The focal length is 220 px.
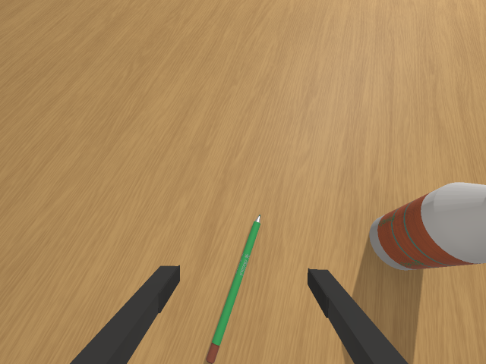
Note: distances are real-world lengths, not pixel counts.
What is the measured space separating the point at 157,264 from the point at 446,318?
27.0 cm

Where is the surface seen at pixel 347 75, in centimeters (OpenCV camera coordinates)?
(16.0, -16.2, 33.1)

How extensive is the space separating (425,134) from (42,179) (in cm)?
47.5

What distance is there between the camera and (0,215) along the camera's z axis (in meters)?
0.23

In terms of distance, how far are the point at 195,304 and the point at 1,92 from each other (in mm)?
396

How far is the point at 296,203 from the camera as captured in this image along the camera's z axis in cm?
24.0

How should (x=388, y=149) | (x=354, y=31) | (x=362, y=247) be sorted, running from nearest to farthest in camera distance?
1. (x=362, y=247)
2. (x=388, y=149)
3. (x=354, y=31)

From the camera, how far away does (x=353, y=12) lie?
0.40m

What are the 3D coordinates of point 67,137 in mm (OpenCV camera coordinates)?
(-222, -57, 275)

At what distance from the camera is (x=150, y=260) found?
0.21m

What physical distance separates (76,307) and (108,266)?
3.9 cm

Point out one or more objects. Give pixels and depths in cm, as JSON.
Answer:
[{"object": "pen", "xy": [232, 293], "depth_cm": 19.5}, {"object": "bottle", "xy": [434, 230], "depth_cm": 15.1}]

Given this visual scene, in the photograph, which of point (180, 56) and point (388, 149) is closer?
point (388, 149)

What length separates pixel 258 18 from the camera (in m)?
0.39

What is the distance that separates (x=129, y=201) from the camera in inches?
9.40

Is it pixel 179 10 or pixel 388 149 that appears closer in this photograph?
pixel 388 149

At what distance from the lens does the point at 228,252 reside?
217mm

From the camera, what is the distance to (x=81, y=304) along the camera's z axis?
0.643ft
